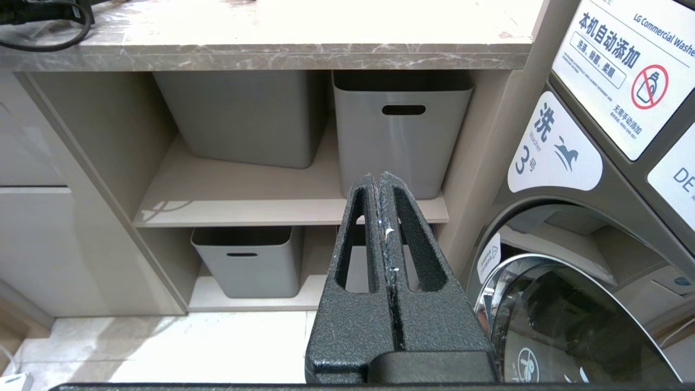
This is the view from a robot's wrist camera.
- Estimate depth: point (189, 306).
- 42.8 inches, roughly.
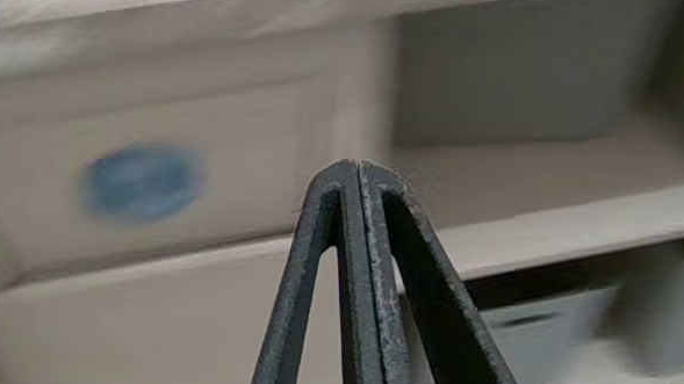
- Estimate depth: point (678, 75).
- 40.8 inches, roughly.
